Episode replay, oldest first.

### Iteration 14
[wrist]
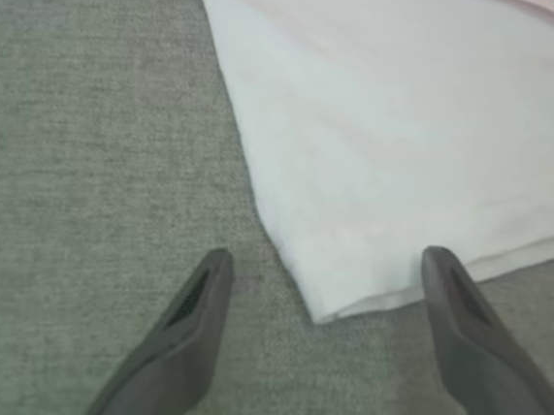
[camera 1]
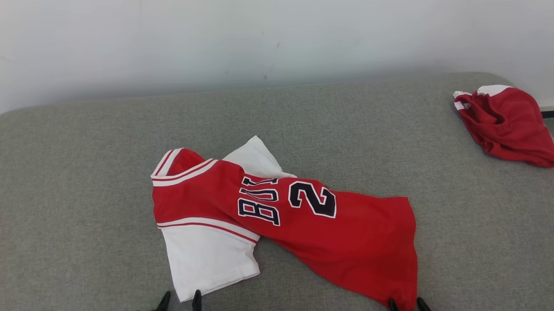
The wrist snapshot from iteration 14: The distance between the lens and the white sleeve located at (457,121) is 13 centimeters.

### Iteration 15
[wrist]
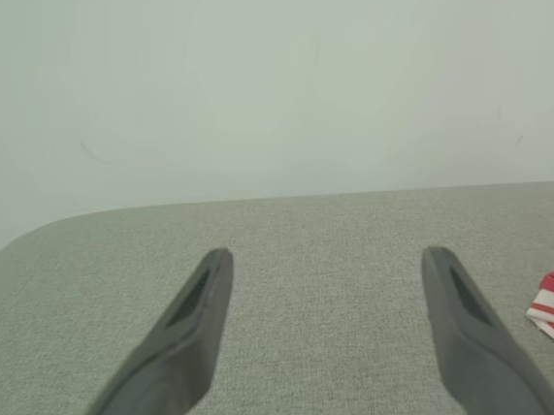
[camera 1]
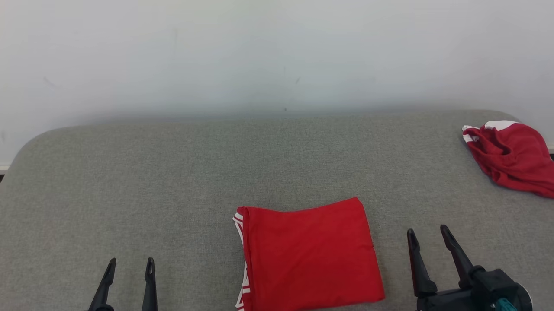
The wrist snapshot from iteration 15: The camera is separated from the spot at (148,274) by 38 centimeters.
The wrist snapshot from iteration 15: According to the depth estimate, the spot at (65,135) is 67 centimeters from the camera.
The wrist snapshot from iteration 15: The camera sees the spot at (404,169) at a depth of 66 centimeters.
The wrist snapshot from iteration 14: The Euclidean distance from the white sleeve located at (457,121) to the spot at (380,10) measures 4 centimeters.
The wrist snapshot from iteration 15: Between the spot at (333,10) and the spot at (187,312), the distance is 57 centimeters.
